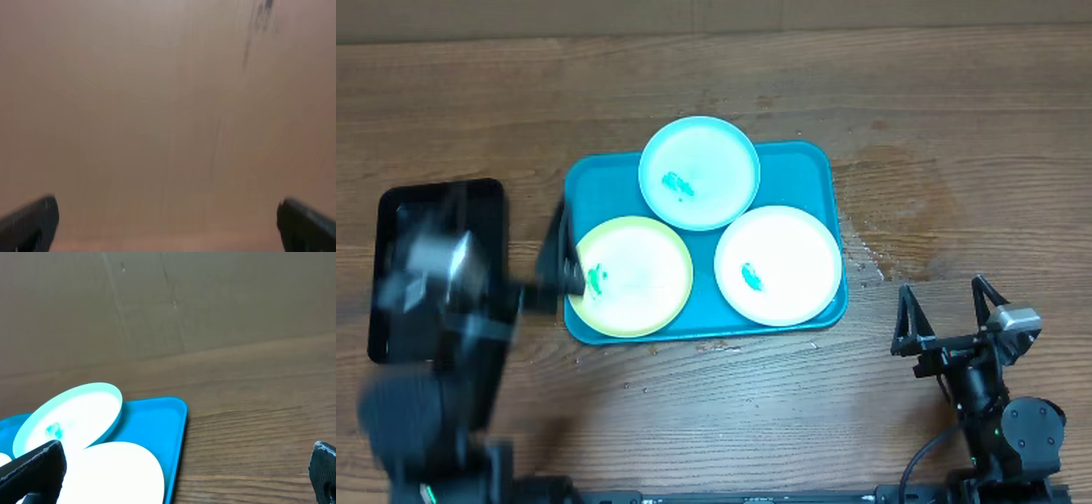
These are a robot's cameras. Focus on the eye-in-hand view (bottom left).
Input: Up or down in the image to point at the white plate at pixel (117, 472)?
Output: down
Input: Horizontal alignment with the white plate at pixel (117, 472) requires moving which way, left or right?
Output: left
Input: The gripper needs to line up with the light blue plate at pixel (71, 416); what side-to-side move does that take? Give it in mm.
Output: 216 left
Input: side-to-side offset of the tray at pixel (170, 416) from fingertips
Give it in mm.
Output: 29 left
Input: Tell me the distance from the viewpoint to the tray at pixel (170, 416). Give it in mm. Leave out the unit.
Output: 425
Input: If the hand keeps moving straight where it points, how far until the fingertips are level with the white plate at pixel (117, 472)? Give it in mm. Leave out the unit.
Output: 174
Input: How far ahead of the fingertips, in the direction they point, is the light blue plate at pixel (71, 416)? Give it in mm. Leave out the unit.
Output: 315
